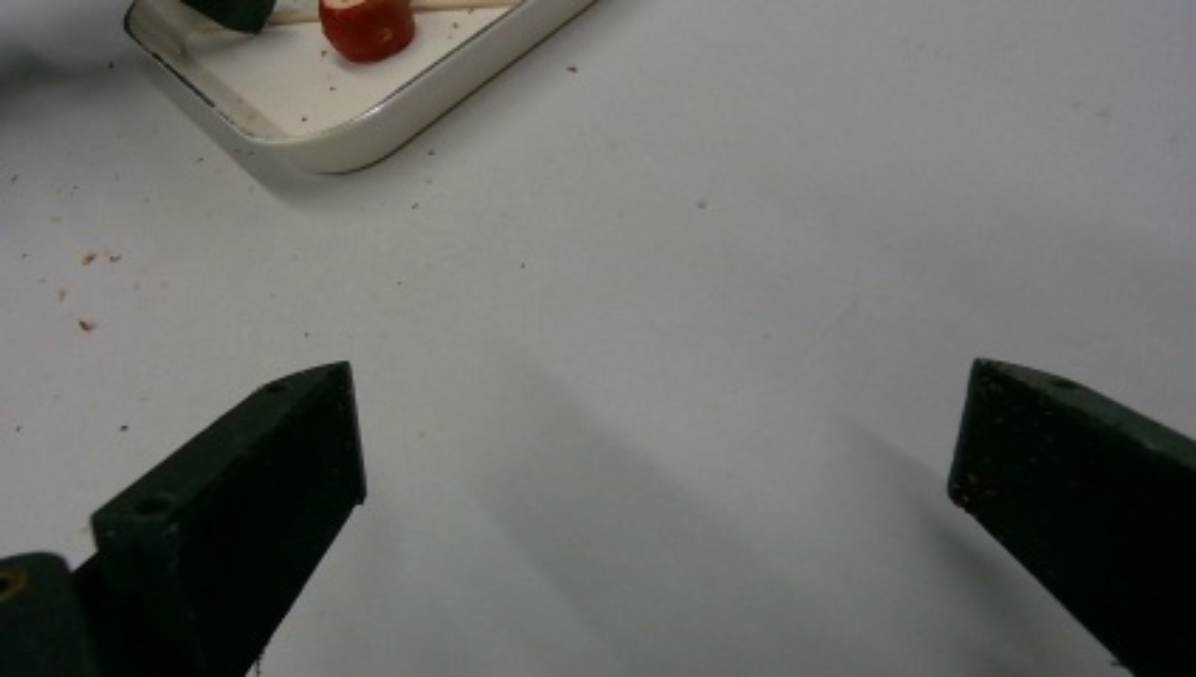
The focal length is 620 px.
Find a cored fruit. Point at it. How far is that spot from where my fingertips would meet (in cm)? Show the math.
Where the fingertips would meet: at (645, 373), depth: about 11.2 cm
Cored fruit: at (359, 40), depth: about 19.6 cm
Ahead = object depth - fingertip depth = 19.6 - 11.2 = 8.4 cm
Right of the fingertips: about -8.5 cm
Down from the fingertips: about -10.2 cm
Distance = sqrt(ahead^2 + right^2 + down^2) = sqrt(8.4^2 + (-8.5)^2 + (-10.2)^2) = 15.7 cm
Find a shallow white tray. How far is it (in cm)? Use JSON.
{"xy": [314, 108], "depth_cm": 19.6}
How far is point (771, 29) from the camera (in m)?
0.181
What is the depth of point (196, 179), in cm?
19.2
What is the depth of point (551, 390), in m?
0.130
